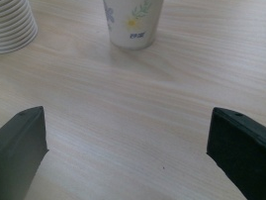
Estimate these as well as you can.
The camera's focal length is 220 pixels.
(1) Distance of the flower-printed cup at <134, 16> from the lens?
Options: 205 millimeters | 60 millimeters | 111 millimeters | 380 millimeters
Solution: 205 millimeters
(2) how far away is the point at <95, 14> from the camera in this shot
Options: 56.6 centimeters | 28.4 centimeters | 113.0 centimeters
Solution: 28.4 centimeters
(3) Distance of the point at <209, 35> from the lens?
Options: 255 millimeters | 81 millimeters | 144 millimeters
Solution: 255 millimeters
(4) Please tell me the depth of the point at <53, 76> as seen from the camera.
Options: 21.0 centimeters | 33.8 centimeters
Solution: 21.0 centimeters
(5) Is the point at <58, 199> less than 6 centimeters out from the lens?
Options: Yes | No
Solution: No
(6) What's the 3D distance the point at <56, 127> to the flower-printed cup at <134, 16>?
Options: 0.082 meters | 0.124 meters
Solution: 0.124 meters
